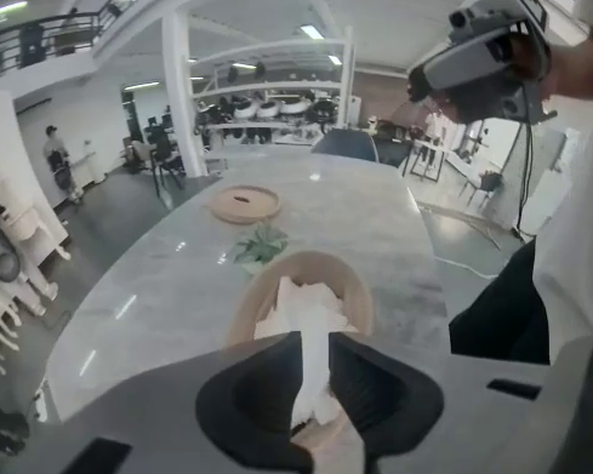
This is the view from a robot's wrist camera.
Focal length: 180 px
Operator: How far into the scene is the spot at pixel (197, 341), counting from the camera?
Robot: 0.7 feet.
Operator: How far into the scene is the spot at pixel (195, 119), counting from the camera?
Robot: 7.3 feet.
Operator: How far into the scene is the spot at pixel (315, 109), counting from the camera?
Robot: 5.7 feet.
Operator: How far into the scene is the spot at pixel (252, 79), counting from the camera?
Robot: 7.0 feet.
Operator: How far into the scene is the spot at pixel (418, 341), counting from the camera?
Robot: 0.7 feet.
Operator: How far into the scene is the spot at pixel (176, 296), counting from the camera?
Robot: 0.9 feet.
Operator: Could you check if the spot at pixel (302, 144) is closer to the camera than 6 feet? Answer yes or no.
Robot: No.
